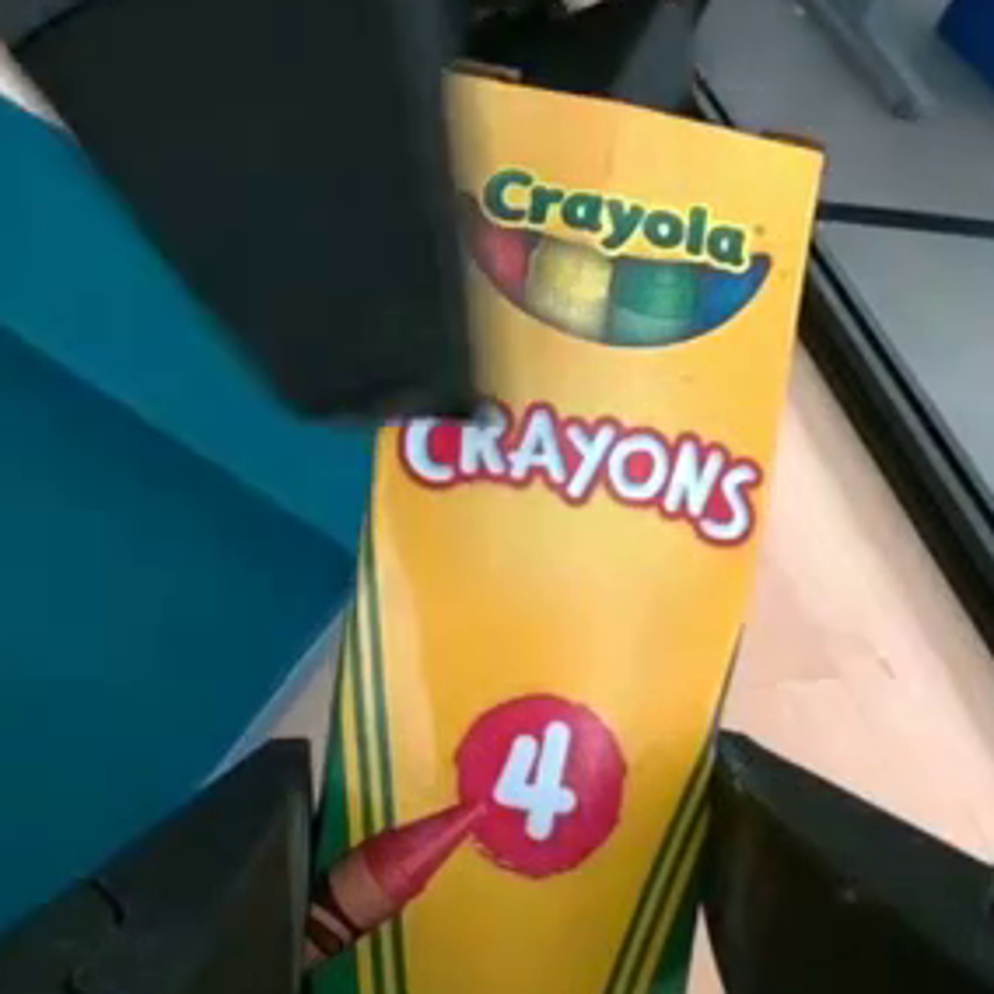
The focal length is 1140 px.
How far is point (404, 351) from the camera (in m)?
0.07
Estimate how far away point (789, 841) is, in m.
0.08
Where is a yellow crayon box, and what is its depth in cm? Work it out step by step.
Pixel: (568, 509)
Opposite edges: (351, 615), (727, 676)
Apparent size = sqrt((727 - 351)^2 + (676 - 615)^2) = 381 px
Real size ≈ 3.3 cm
Distance = focal length * real size / apparent size = 1140 * 3.3 / 381 = 9.9 cm
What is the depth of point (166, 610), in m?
0.29
